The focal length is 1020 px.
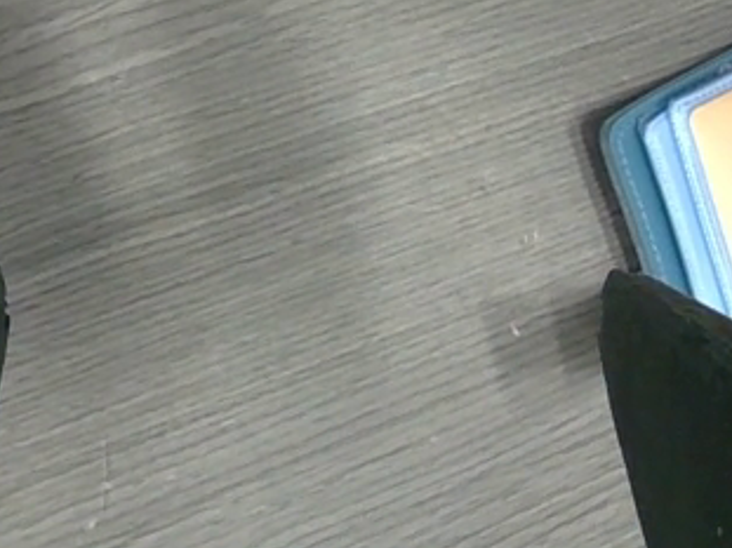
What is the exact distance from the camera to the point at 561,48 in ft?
0.796

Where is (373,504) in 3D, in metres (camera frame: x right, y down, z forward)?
(0.001, 0.054, 0.250)

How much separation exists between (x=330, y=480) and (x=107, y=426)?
5.5cm

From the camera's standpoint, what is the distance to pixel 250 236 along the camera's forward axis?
22.6 centimetres

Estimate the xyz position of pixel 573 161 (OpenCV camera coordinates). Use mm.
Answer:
(50, -28, 250)

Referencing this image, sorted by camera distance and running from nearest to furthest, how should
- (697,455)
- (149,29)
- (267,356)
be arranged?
1. (697,455)
2. (149,29)
3. (267,356)

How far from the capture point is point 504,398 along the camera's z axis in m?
0.256

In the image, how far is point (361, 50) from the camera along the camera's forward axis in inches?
8.91

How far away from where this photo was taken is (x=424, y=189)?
238 mm

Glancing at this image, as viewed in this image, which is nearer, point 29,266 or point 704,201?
point 29,266

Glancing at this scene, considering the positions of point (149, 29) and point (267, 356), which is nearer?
point (149, 29)

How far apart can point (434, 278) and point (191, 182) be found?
0.063 meters

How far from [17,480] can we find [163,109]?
0.086 meters

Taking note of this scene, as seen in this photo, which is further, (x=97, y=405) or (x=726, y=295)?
(x=726, y=295)

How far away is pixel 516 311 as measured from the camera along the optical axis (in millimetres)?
253

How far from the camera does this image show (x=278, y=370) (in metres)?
0.235

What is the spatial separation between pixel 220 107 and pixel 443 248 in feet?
0.208

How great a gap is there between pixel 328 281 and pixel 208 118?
46 mm

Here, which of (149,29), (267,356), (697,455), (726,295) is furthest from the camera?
(726,295)

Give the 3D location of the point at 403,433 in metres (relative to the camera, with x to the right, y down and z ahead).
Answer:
(0.009, 0.038, 0.249)

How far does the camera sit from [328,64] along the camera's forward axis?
0.224 metres

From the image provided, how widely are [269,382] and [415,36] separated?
0.281 ft

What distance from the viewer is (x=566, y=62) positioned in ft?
0.801
